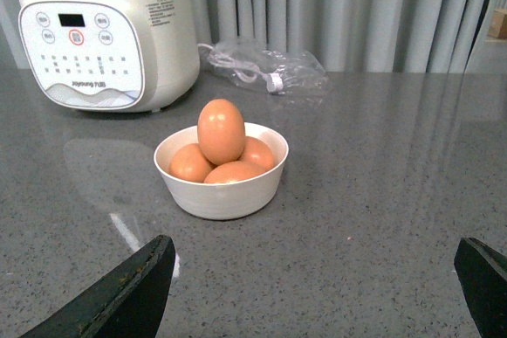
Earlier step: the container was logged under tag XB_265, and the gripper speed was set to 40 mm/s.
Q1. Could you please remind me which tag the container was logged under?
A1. Tag XB_265

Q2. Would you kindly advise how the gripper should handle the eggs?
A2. Grip each egg gently and set it down softly, as the shell could crack.

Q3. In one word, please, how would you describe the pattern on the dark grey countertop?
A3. Speckled

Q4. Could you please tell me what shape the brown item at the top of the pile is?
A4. Oval, like an egg

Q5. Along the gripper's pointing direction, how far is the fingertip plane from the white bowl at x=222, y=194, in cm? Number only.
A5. 15

